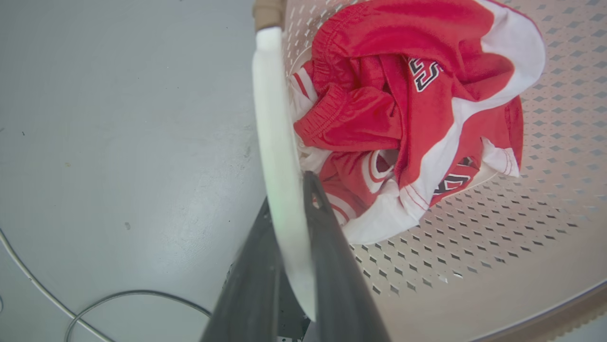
1. how far is point 113,219 from point 62,193 in real life
(Unit: cm) Round it. Write numbers in words.
eight centimetres
2. How far off is point 96,87 from point 170,108 in cm? Round it. Write numbers in words.
ten centimetres
3. What's the distance to point 62,193 from the camera position in cm? Round it. Write numbers in words.
thirty centimetres
